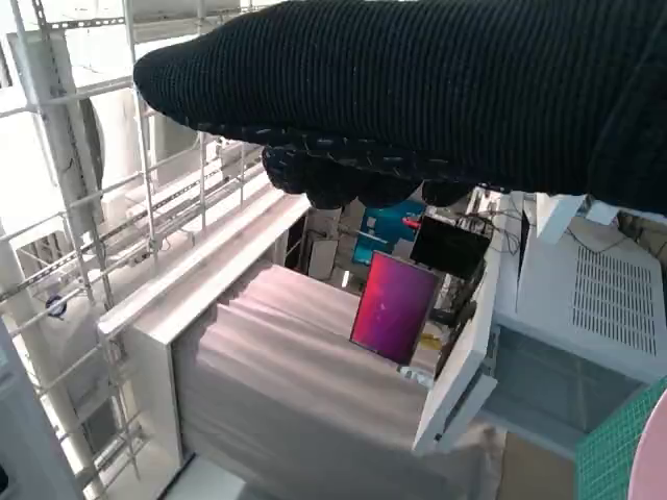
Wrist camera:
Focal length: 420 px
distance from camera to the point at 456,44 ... 2.5 in
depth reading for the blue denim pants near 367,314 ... No blue denim pants in view
